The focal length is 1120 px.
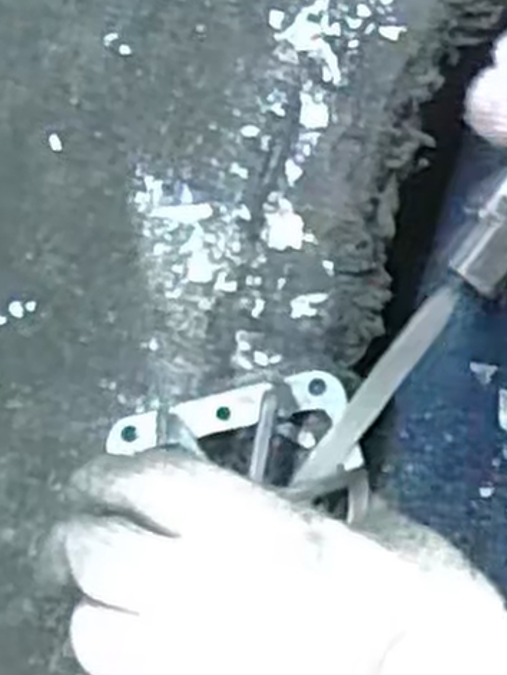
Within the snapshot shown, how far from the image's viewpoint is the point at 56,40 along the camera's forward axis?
40.1cm

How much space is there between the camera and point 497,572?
440 millimetres

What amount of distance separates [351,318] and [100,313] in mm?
88

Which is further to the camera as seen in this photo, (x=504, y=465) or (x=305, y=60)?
(x=504, y=465)

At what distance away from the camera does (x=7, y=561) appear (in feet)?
1.287

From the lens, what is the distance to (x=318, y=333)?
1.289 ft

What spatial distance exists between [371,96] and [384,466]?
0.150 m

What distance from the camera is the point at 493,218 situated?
368 mm

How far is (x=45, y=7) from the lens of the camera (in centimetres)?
40.1

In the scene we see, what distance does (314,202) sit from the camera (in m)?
0.396

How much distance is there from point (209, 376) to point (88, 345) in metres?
0.044

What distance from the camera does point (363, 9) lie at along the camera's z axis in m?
0.395

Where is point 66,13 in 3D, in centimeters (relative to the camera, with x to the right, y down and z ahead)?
(-6.8, -11.8, 40.1)

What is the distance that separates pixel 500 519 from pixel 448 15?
195 millimetres

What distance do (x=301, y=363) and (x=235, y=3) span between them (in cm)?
13.3

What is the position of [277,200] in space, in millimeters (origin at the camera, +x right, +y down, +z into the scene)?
(8, -49, 397)

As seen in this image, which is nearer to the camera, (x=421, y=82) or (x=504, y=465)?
(x=421, y=82)

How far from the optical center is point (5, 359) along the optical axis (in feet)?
1.301

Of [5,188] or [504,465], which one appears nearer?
[5,188]

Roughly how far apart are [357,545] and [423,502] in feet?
0.400

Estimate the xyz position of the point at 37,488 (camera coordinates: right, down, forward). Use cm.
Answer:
(-7.3, 5.1, 39.4)
